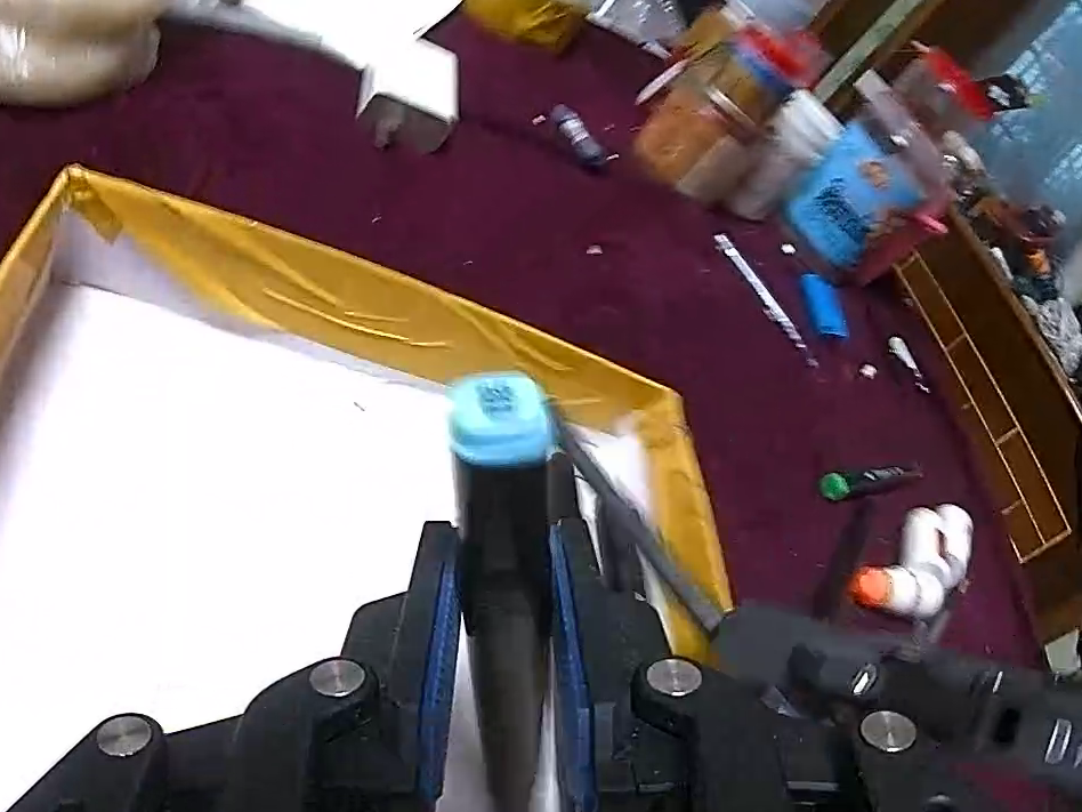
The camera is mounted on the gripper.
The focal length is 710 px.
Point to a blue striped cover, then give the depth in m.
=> Not in this picture.
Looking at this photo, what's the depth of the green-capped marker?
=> 0.391 m.
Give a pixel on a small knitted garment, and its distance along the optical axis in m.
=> Not in the image.
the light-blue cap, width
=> 0.015 m.
